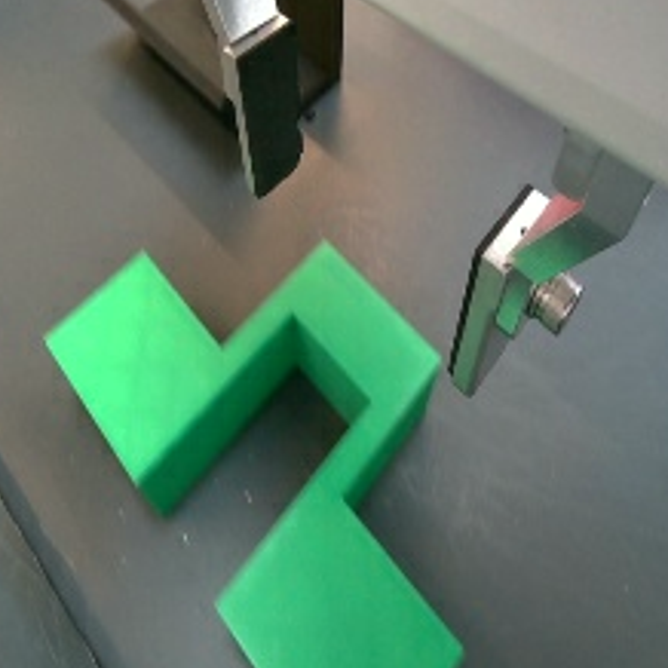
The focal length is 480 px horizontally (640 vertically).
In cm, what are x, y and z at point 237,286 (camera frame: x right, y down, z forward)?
(-4.5, -1.7, 22.7)

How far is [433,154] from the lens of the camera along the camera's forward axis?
26.6 centimetres

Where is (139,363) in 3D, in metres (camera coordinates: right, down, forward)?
(-0.071, 0.008, 0.175)

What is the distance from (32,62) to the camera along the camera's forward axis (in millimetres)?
293

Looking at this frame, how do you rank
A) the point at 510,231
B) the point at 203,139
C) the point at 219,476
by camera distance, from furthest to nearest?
the point at 203,139
the point at 219,476
the point at 510,231

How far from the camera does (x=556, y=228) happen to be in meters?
0.104

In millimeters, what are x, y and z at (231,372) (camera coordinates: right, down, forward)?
(-37, 11, 174)

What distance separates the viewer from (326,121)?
276 mm

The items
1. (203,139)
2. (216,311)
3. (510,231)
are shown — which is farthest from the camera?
(203,139)

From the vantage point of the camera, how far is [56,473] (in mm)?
188

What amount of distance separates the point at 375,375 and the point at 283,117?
7.8cm

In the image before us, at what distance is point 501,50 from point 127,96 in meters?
0.268

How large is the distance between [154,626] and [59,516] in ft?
0.168

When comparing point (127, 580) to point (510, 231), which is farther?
point (127, 580)

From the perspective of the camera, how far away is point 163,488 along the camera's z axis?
0.172 meters

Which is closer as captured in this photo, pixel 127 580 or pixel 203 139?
pixel 127 580

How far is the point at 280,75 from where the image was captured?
6.56 inches

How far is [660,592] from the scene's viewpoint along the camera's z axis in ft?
0.566

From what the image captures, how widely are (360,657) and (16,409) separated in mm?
161

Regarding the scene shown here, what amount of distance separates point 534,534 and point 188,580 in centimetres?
13.1

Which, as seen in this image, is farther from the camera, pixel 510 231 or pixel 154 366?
pixel 154 366

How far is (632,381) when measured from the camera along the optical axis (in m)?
0.209

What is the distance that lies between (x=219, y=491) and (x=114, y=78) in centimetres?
20.9
